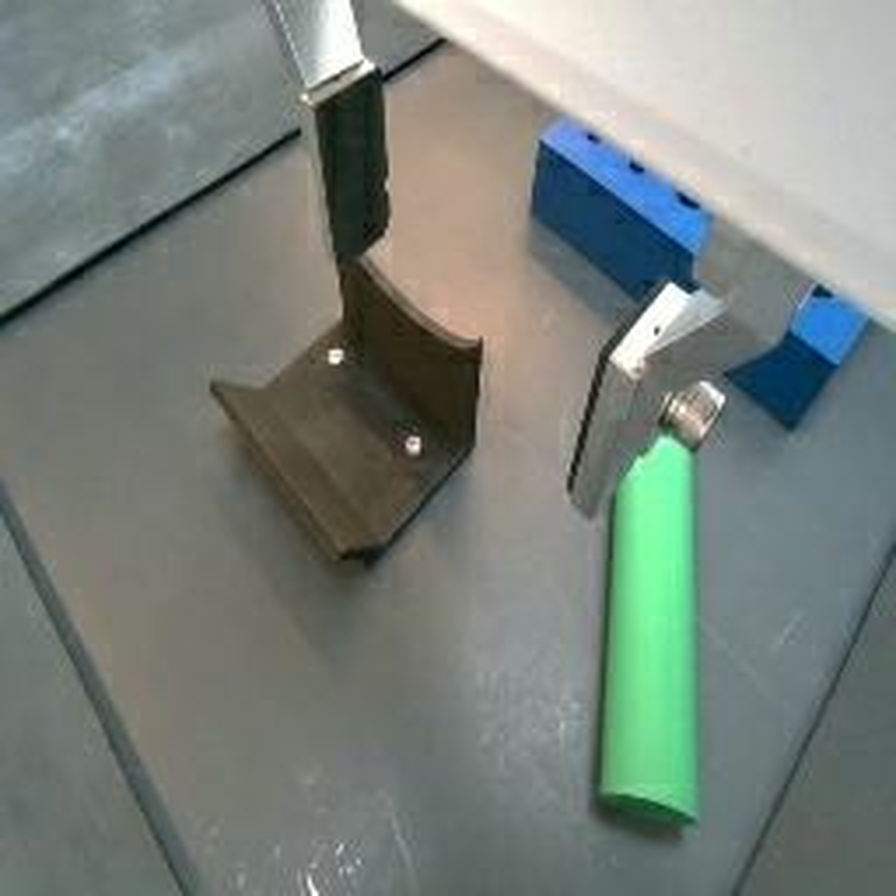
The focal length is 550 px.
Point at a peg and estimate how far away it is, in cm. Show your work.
Pixel: (649, 649)
Edge pixels: (607, 631), (694, 631)
Size in the image = 694 - 607 = 87 px
Physical size: about 4.2 cm
Depth = focal length * physical size / size in the image = 550 * 4.2 / 87 = 26.6 cm
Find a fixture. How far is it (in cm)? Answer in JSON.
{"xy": [351, 428], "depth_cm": 34.3}
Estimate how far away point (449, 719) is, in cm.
27.5
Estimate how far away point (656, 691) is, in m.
0.252
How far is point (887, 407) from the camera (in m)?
0.361
